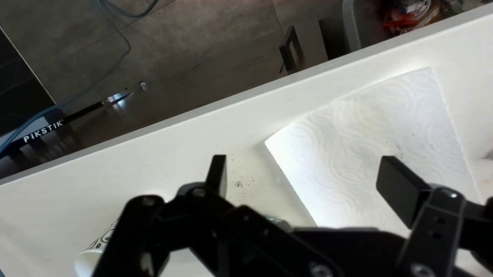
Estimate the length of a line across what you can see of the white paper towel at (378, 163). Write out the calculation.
Actual size ≈ 17.7 cm
Edge pixels: (302, 200), (453, 127)
Apparent size = √((453 − 302)² + (200 − 127)²) = 168 px
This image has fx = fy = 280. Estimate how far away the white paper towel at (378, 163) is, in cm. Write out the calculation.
Distance from the camera = focal length × actual size ÷ apparent size = 280 × 17.7 ÷ 168 = 29.5 cm
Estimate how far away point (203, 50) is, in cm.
112.1
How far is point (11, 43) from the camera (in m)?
1.238
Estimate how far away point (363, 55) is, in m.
0.275
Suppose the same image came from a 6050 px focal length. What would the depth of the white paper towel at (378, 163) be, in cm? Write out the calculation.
Distance from the camera = focal length × actual size ÷ apparent size = 6050 × 17.7 ÷ 168 = 637.4 cm
